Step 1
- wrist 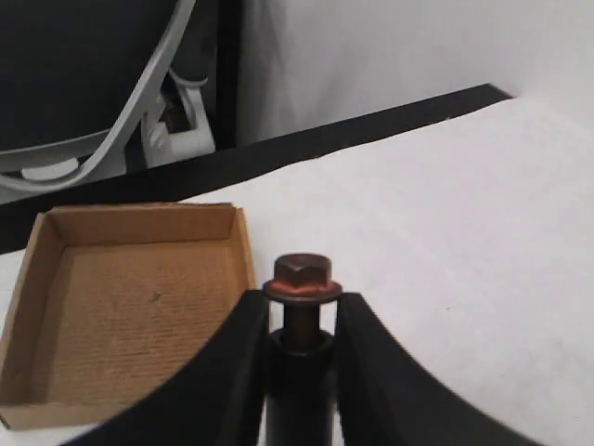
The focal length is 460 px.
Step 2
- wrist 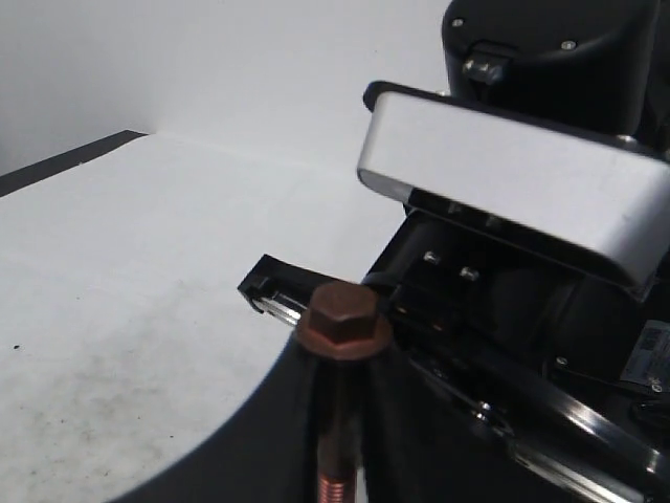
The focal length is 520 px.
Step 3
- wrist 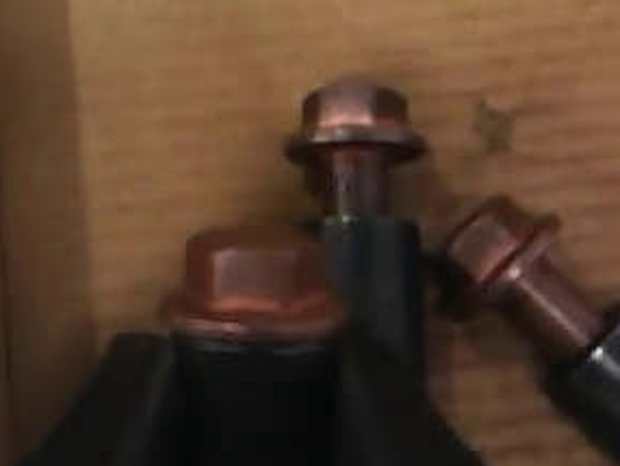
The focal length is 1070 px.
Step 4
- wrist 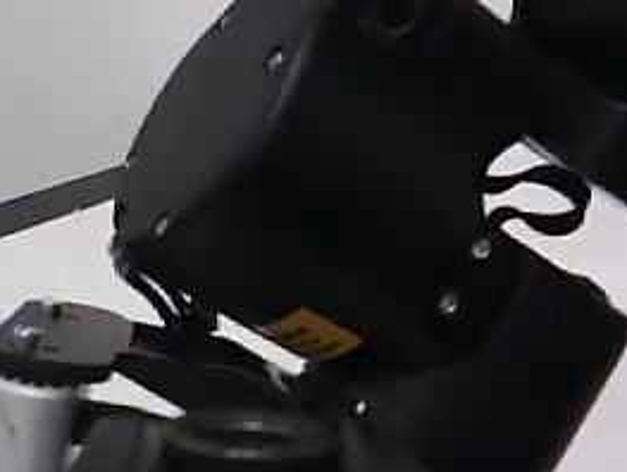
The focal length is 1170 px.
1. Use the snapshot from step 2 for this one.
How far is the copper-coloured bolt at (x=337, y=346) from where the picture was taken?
Approximately 4.1 in.
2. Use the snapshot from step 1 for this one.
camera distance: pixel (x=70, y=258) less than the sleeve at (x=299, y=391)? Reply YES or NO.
NO
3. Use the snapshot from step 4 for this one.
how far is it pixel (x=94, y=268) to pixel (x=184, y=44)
Roughly 10.8 in in a straight line.
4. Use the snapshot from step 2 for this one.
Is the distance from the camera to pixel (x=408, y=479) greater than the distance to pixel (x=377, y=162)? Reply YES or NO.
NO
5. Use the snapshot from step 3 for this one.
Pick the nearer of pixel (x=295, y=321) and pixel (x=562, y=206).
Pixel (x=295, y=321) is closest.
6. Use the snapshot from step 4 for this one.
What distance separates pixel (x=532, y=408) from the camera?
It's roughly 9.7 in from the lens.
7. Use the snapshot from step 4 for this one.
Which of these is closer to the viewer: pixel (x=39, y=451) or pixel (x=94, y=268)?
That's pixel (x=39, y=451).
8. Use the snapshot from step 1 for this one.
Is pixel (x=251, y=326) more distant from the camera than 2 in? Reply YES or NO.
YES
